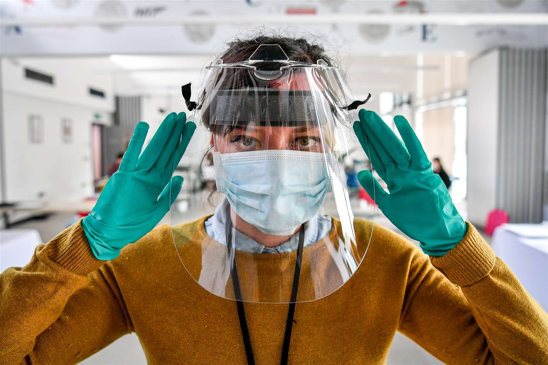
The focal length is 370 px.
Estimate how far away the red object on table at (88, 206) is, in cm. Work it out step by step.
Edge pixels: (92, 197), (80, 218)
Real size ≈ 26.6 cm
Size in pixels = √((92 - 80)² + (218 - 197)²) = 24 px
Depth = focal length × real size / size in pixels = 370 × 26.6 / 24 = 410.1 cm
